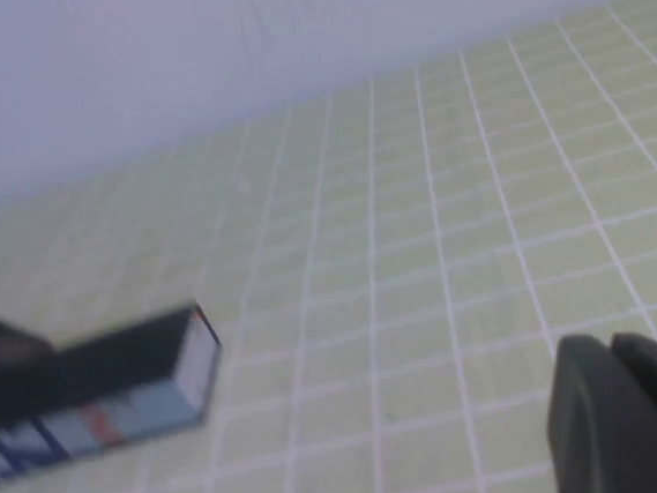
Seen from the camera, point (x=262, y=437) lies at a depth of 40 centimeters.
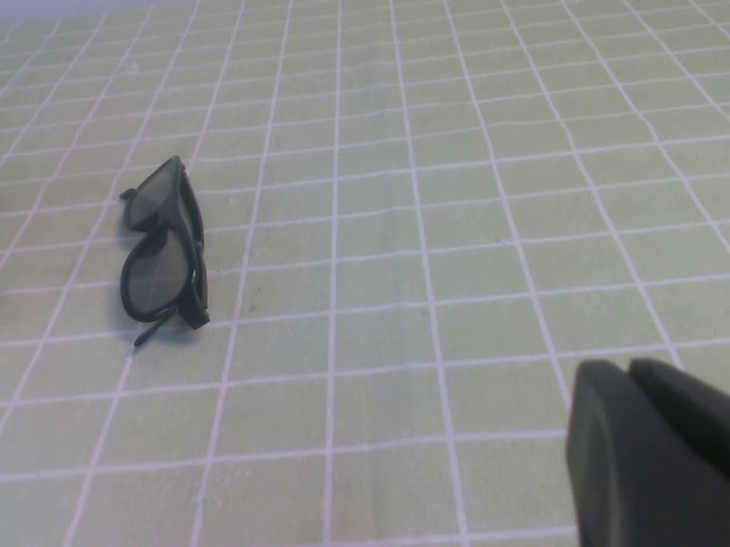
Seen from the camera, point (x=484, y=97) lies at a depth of 50 centimeters.
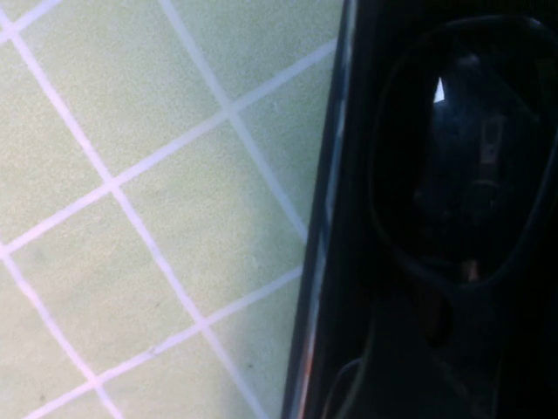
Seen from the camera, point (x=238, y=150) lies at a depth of 14 centimeters.
